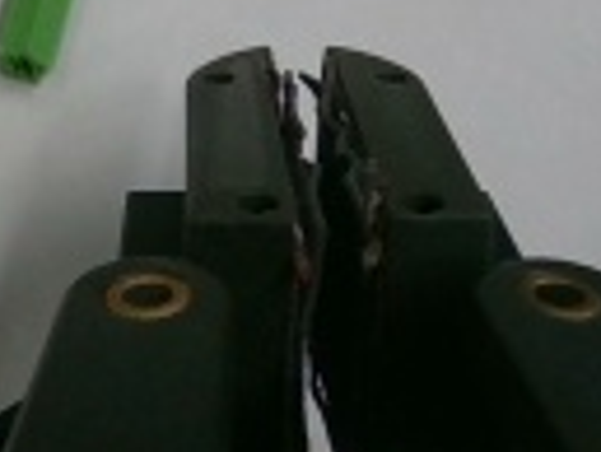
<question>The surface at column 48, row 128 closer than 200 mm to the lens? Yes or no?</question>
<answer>Yes.</answer>
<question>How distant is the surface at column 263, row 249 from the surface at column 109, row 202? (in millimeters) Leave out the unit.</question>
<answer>45</answer>
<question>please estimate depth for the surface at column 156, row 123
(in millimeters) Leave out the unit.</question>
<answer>121</answer>
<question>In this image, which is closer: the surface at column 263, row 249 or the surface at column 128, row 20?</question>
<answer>surface at column 263, row 249</answer>
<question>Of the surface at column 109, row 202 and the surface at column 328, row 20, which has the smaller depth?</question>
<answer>surface at column 109, row 202</answer>
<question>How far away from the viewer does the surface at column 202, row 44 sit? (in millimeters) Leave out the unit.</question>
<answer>128</answer>
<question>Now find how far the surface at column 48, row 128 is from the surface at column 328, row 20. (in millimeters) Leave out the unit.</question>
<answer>44</answer>
